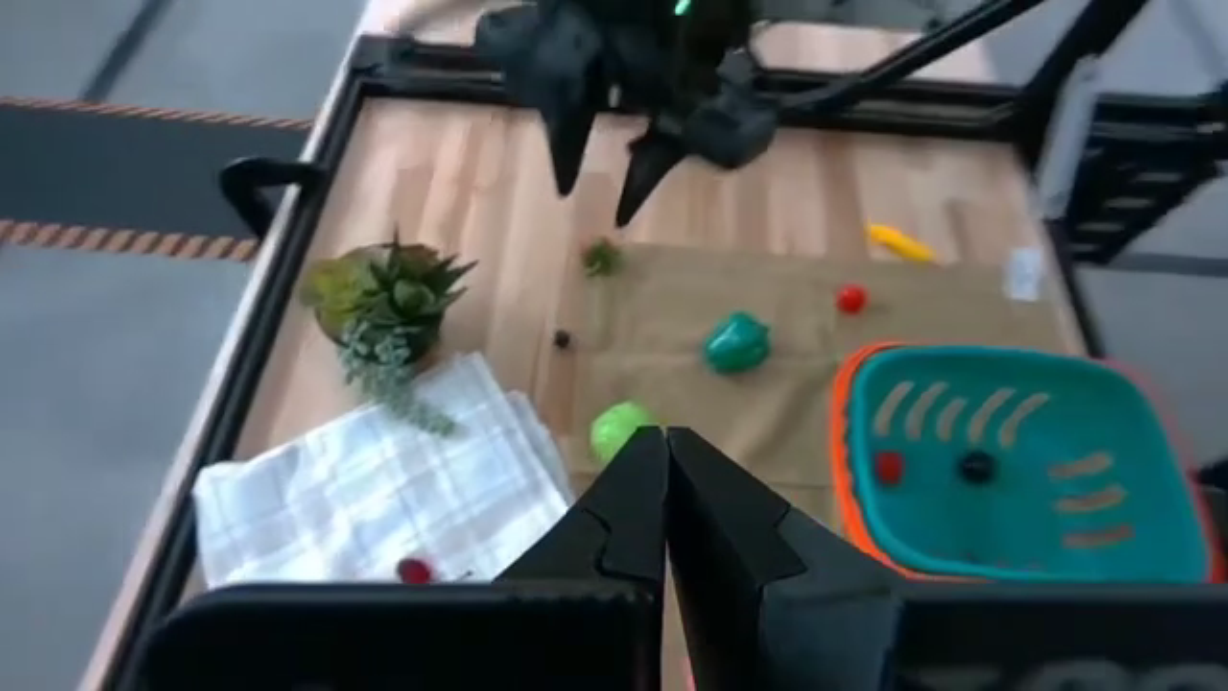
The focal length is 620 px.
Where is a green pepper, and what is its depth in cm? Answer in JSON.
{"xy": [739, 346], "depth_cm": 51.1}
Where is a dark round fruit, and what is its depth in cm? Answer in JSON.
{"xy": [979, 463], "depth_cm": 49.9}
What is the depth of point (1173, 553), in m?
0.400
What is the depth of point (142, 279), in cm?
156.7
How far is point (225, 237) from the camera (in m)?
1.635
